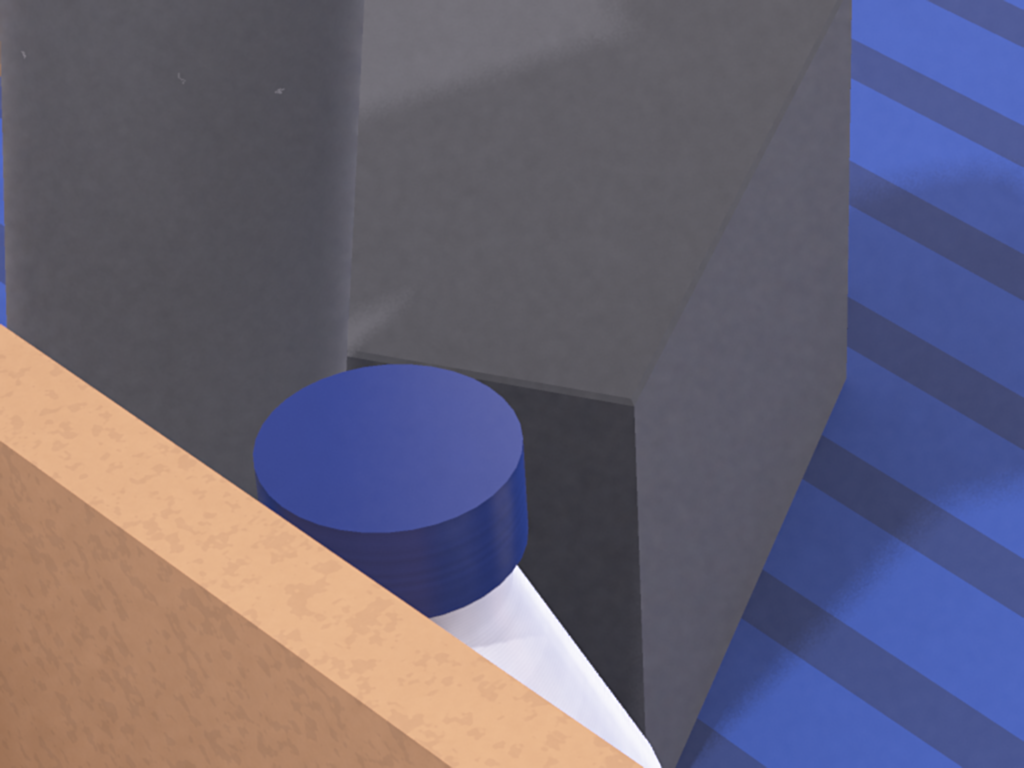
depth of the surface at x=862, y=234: 73 centimetres.
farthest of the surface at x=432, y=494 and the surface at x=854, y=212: The surface at x=854, y=212.
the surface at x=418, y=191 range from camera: 58 centimetres.
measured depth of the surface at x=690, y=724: 60 centimetres.
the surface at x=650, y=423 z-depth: 54 centimetres.
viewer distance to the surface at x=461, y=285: 56 centimetres.
